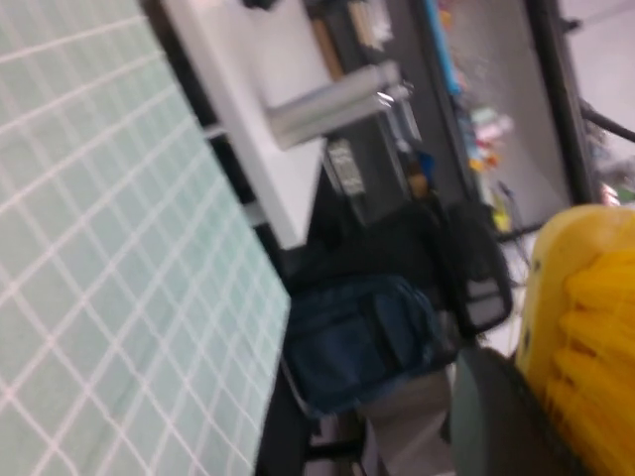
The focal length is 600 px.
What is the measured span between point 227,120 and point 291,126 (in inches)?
6.45

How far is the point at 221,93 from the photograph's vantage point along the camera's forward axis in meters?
0.930

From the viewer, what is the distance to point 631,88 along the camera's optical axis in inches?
98.68

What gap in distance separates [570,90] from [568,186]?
39.1 cm

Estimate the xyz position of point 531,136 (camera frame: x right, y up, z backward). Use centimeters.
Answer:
(90.0, 47.7, -251.1)

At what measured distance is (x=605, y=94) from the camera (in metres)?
2.513

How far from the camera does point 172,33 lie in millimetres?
912

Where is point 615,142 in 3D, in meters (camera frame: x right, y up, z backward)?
(1.242, 0.450, -2.503)

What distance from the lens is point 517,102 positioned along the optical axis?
8.154 feet

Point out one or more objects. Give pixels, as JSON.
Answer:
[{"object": "white table", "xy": [257, 129]}]

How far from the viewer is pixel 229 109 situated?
0.939 metres

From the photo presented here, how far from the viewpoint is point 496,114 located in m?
2.498

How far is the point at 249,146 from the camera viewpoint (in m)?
0.959
